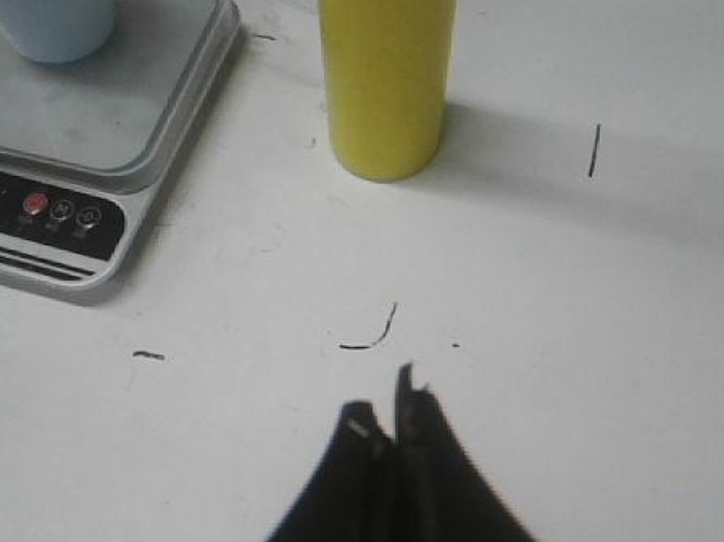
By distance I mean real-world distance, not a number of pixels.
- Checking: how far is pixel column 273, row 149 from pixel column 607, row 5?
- about 9.2 inches
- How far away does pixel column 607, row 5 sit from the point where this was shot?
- about 19.6 inches
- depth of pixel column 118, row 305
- about 15.7 inches
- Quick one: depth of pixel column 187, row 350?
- about 15.3 inches
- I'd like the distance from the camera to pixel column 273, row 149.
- about 17.5 inches
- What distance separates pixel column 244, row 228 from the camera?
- about 16.6 inches
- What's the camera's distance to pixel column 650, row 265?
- about 16.1 inches
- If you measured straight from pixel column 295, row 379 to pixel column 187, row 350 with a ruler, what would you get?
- about 2.2 inches
